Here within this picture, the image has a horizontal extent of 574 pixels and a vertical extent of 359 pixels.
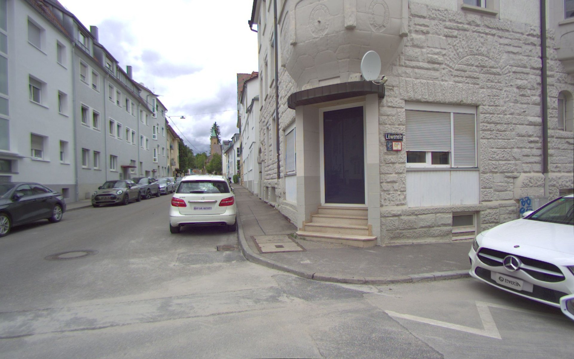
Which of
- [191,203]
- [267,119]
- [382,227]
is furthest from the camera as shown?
[267,119]

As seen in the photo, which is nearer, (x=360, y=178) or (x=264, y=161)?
(x=360, y=178)

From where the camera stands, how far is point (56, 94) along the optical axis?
691 inches

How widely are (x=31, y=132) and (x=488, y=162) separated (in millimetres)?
19684

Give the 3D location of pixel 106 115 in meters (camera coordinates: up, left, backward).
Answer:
(5.28, 15.15, -24.41)

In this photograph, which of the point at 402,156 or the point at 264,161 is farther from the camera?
the point at 264,161

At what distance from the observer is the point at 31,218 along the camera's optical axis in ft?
30.2

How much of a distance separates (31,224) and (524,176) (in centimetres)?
1524

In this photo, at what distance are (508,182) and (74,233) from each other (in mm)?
11639

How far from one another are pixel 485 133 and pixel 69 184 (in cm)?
2145

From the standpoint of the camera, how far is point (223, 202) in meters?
7.77

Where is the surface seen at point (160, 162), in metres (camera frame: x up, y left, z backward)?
(2.74, 19.05, -43.77)

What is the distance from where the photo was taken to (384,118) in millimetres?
6550

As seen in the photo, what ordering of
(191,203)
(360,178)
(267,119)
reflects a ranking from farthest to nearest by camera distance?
(267,119) → (191,203) → (360,178)

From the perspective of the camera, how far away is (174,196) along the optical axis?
7.48 m

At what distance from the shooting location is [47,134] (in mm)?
16006

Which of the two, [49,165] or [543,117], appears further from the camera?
[49,165]

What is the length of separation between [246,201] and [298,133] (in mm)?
8317

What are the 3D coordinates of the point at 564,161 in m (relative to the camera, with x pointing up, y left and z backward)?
(0.55, -7.94, -8.49)

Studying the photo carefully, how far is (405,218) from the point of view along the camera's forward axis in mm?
6654

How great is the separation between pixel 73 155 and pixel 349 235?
65.7 feet

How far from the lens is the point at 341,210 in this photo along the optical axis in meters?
7.15

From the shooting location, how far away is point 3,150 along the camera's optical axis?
13150 mm
